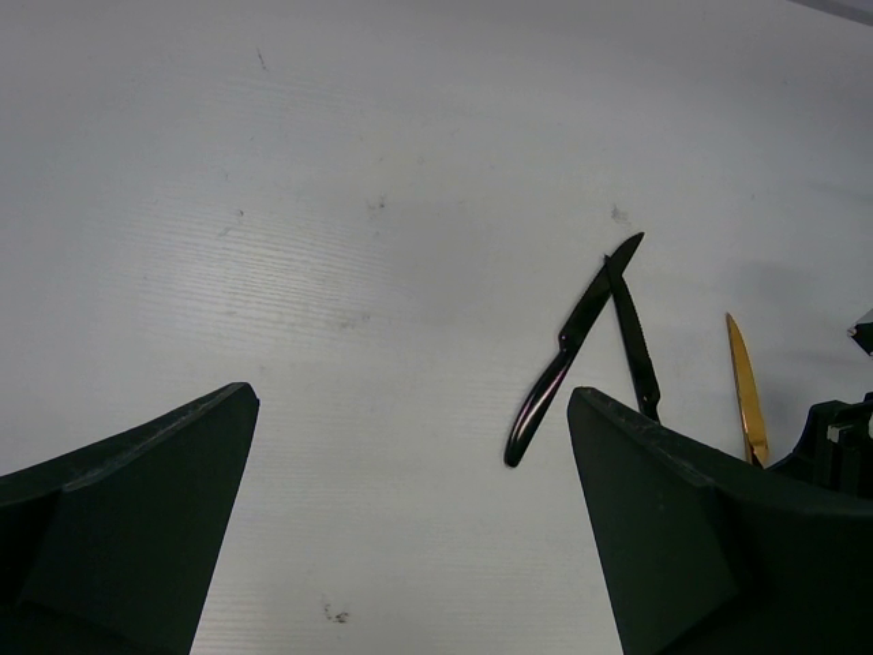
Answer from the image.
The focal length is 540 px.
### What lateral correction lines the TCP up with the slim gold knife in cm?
Right: 25.8cm.

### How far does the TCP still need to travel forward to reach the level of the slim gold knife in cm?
15.5cm.

